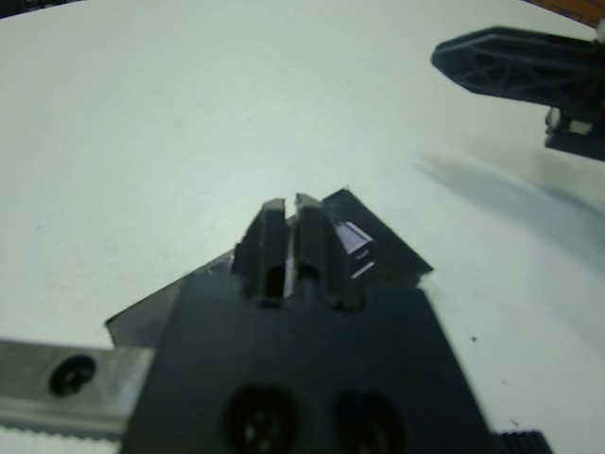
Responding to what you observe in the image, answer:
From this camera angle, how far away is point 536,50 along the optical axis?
0.130 metres

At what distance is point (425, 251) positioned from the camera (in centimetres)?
14.2

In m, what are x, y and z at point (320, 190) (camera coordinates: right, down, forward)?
(0.020, -0.022, 0.163)

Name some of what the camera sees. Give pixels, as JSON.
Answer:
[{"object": "lid", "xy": [364, 241]}]

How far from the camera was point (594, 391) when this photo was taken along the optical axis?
0.105 metres

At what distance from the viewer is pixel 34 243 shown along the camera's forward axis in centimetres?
13.7

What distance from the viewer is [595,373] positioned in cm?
11.0

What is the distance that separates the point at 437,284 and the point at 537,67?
11.7 centimetres

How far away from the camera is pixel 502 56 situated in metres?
0.138

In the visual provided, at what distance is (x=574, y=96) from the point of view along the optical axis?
0.427 feet

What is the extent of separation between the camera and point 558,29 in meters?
0.352

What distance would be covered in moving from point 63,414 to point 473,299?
148 millimetres

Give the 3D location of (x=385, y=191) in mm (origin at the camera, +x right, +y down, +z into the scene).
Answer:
(59, -22, 166)
